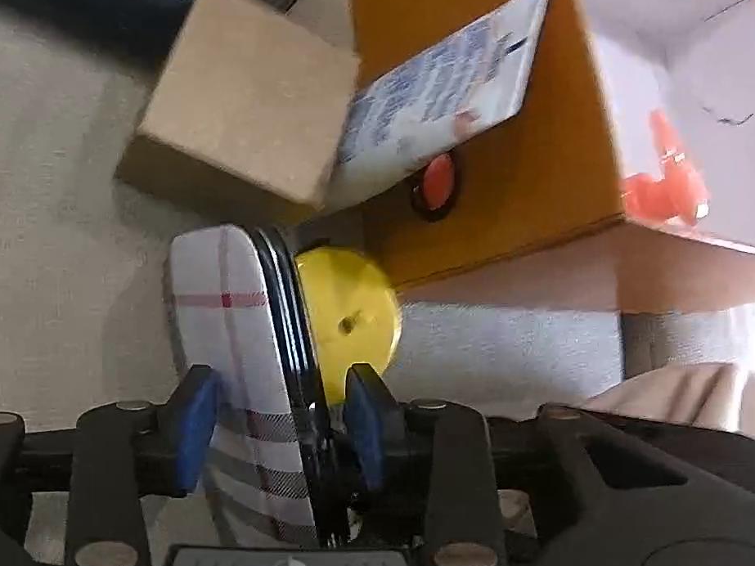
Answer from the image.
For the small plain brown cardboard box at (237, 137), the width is 5.9 centimetres.
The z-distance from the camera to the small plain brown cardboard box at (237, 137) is 17.7 centimetres.
